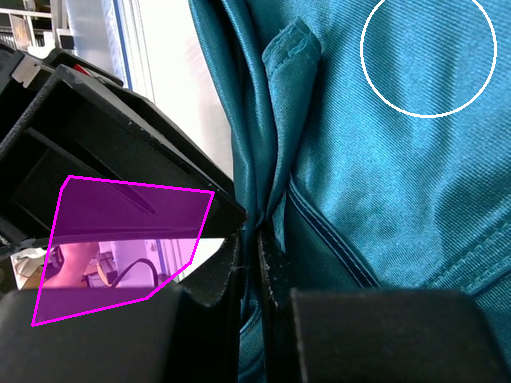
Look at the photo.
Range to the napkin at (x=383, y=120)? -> 9.4 centimetres
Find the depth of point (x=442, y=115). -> 8.0 centimetres
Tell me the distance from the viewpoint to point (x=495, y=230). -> 7.3 centimetres
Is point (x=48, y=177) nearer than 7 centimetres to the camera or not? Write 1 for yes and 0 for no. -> 0
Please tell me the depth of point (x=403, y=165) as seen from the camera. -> 9.1 centimetres
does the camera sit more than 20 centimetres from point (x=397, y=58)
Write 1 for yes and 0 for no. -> 0
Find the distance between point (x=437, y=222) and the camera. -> 8.4 centimetres
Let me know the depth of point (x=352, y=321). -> 3.3 centimetres
